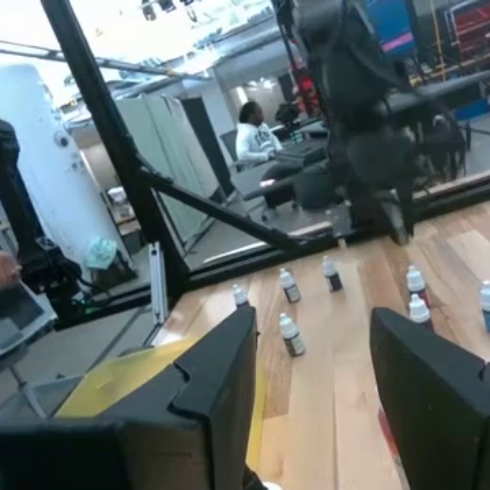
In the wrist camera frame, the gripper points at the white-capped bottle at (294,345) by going down.
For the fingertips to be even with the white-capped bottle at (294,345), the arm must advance 12.4 in.
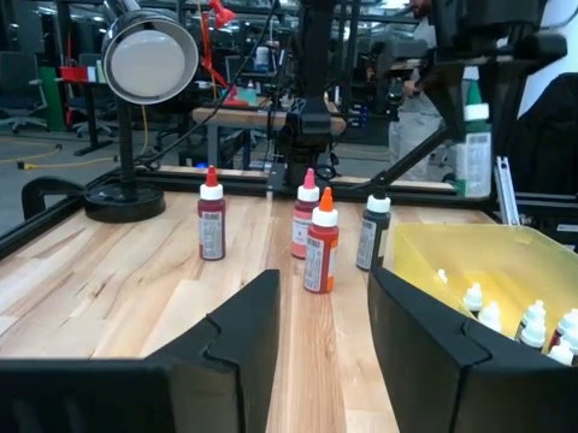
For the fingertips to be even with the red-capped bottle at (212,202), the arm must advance 14.3 in.
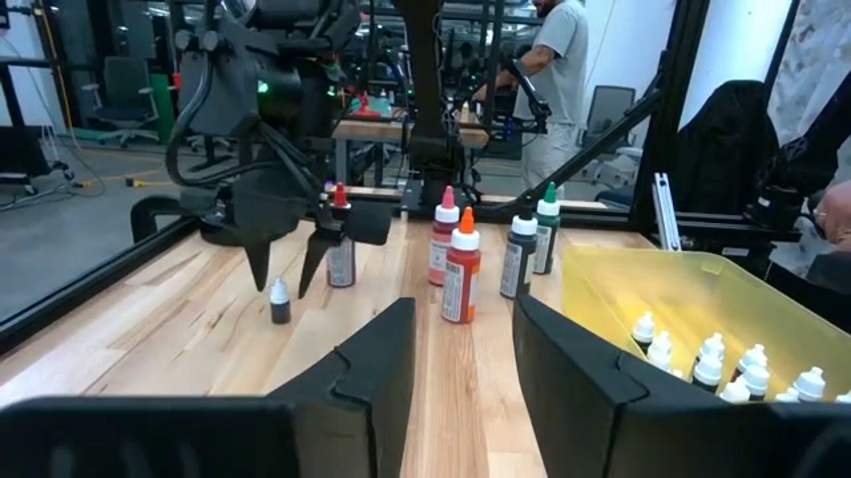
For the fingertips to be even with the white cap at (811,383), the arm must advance 5.8 in.
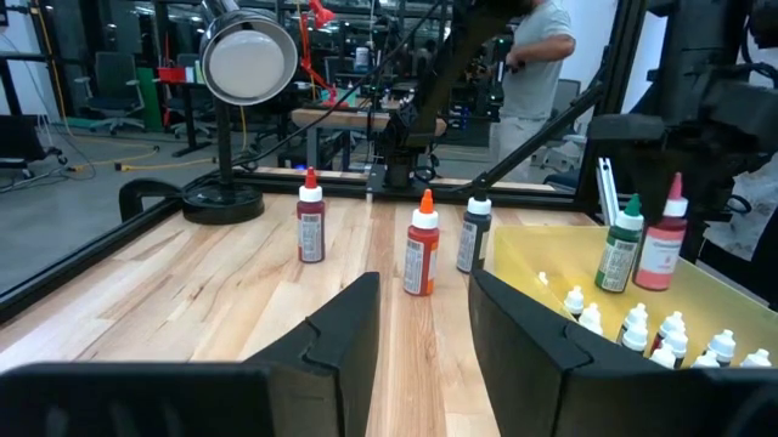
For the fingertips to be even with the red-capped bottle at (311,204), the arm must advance 14.3 in.
